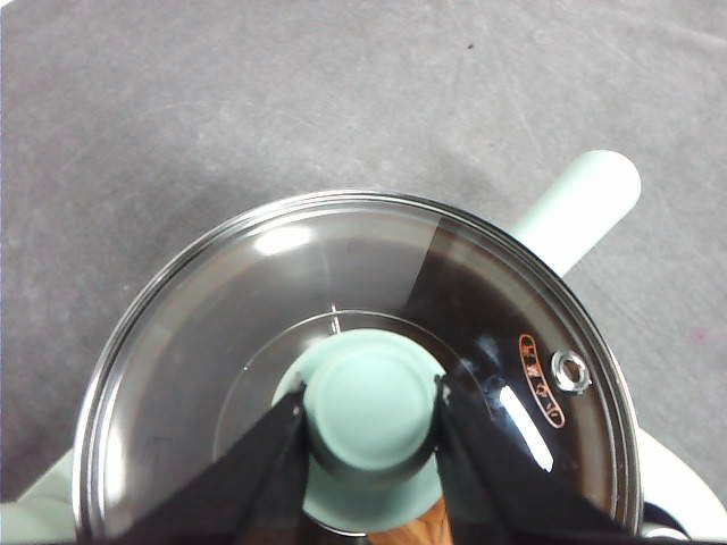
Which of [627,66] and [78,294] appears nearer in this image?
[78,294]

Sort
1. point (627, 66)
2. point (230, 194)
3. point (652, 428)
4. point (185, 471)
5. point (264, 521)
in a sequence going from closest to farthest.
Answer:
point (264, 521), point (185, 471), point (652, 428), point (230, 194), point (627, 66)

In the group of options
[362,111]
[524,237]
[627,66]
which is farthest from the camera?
[627,66]

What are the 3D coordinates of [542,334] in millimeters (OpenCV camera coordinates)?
(53, 19, 162)

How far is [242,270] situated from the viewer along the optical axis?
0.169 metres

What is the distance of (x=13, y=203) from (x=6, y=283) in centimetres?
5.5

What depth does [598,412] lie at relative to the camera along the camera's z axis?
5.97 inches

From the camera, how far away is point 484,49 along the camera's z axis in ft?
1.312

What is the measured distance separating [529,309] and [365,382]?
7.8 centimetres

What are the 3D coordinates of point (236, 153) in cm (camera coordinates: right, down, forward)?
(-9.2, -8.1, 35.2)

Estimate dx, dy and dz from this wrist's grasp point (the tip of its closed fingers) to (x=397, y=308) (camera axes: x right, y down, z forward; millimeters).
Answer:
(8, -17, 58)

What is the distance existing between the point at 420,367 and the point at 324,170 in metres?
0.258

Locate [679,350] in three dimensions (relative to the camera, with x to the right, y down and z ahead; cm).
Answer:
(18.8, 4.7, 31.6)

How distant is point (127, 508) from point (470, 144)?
305 mm

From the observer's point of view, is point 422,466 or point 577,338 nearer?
point 422,466

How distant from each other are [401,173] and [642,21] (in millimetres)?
250

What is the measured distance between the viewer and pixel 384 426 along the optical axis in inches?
4.10

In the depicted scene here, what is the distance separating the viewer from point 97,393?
0.149m

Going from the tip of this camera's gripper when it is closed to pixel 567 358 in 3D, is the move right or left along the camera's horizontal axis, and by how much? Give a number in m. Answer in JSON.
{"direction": "right", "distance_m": 0.058}

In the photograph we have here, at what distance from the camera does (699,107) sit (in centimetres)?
38.9

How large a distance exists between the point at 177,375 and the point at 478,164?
26.3 centimetres

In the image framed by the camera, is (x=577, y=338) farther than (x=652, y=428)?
No

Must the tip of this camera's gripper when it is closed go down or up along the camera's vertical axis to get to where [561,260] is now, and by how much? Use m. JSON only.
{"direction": "up", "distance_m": 0.035}

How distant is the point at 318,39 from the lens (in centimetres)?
39.5

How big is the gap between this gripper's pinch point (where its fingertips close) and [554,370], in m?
0.065

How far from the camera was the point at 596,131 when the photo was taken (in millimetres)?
375

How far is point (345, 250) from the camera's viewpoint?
0.177 metres
